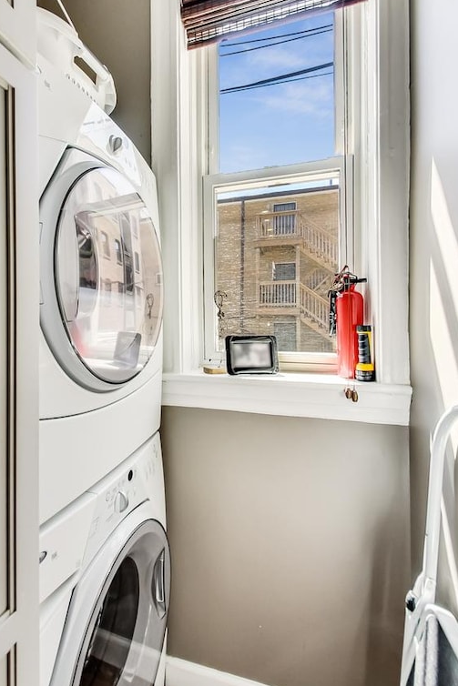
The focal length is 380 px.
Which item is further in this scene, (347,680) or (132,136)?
(132,136)

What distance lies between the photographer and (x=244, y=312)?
1451 mm

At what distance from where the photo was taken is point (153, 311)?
1120 mm

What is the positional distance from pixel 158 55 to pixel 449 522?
164 cm

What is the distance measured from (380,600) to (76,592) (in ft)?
2.91

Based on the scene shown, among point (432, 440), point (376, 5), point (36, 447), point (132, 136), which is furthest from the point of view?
point (132, 136)

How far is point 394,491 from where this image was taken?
1.10 meters

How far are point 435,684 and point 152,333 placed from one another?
101 centimetres

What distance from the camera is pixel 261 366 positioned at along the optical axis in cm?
129

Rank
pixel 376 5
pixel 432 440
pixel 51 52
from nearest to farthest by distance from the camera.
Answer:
pixel 432 440 → pixel 51 52 → pixel 376 5

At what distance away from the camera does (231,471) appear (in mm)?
1253

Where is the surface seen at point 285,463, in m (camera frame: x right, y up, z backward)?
(0.18, -0.39, -1.20)

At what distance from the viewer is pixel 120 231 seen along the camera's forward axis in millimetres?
941

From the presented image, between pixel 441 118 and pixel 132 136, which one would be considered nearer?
pixel 441 118

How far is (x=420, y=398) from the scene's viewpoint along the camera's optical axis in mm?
1022

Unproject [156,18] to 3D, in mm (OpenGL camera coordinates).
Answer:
(-245, 1080, -1369)

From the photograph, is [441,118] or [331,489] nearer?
[441,118]

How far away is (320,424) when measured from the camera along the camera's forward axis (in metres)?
1.17

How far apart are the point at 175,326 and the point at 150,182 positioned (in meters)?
0.45

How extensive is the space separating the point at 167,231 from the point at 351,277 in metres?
0.63

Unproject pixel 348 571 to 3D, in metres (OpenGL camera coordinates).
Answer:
(0.36, -0.70, -1.12)

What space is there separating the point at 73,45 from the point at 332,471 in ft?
4.46

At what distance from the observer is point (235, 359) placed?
129cm
